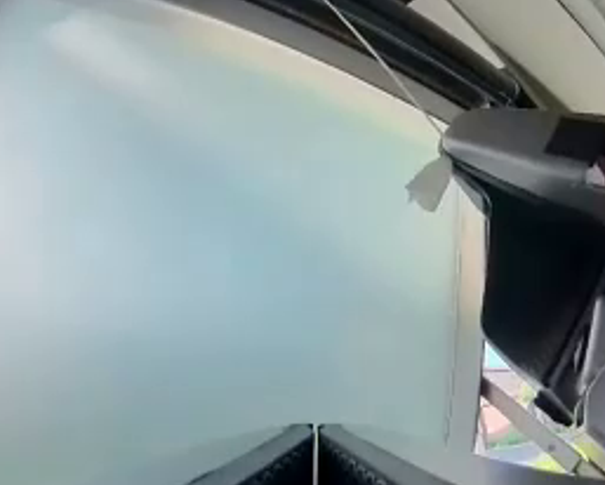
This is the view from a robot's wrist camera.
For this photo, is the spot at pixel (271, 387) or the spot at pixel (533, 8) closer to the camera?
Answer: The spot at pixel (271, 387)
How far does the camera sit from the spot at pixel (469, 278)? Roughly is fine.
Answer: About 0.56 meters
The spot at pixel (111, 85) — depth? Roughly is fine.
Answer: About 0.38 meters
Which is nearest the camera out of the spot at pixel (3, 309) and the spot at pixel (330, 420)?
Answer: The spot at pixel (3, 309)
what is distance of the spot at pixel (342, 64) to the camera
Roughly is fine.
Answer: About 0.52 meters
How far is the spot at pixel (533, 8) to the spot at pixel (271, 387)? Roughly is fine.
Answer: About 1.47 meters
